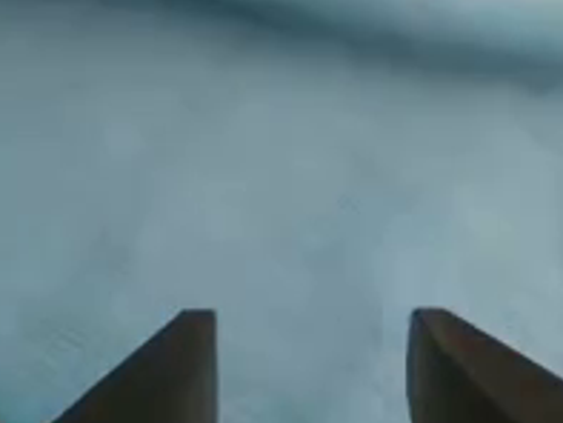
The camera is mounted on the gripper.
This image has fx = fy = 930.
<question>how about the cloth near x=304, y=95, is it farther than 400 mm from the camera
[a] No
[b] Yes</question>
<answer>[a] No</answer>
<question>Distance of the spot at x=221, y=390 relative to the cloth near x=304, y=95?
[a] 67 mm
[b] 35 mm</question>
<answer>[a] 67 mm</answer>
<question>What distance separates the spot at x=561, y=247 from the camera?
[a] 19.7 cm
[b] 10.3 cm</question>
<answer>[a] 19.7 cm</answer>
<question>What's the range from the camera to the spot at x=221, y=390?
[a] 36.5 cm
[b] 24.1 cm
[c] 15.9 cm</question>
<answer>[c] 15.9 cm</answer>
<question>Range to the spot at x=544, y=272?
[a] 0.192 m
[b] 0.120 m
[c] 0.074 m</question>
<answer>[a] 0.192 m</answer>
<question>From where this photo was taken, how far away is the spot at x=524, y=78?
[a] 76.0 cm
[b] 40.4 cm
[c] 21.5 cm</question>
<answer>[c] 21.5 cm</answer>
